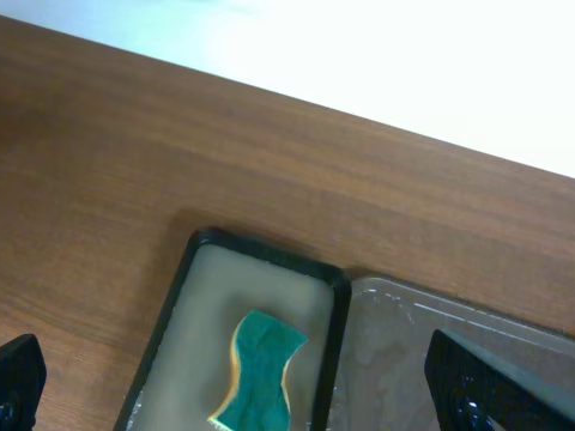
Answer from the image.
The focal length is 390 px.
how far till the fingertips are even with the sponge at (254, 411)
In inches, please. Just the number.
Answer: 7.0
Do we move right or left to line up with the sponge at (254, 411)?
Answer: right
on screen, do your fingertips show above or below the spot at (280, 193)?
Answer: below
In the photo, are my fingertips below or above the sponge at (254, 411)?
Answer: above
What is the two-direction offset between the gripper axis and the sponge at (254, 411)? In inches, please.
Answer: 0.6 to the right / 10.1 down
